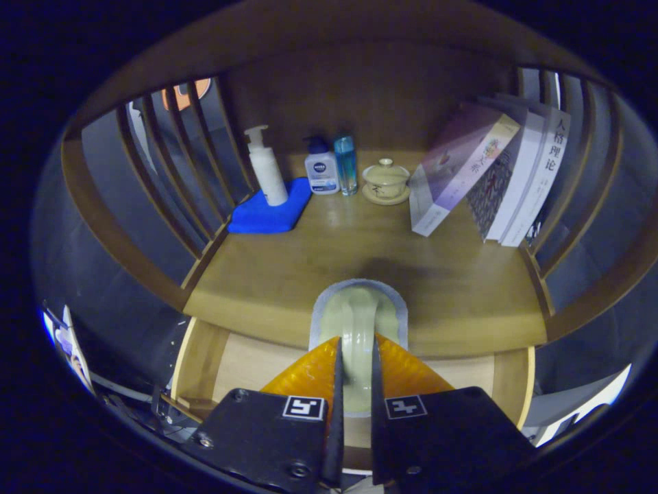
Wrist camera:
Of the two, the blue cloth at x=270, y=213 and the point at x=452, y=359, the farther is the blue cloth at x=270, y=213.
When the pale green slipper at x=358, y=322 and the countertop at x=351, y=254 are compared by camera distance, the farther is the countertop.
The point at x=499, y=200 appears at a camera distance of 8.8 in.
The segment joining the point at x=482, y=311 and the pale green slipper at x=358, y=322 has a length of 7.1 in.
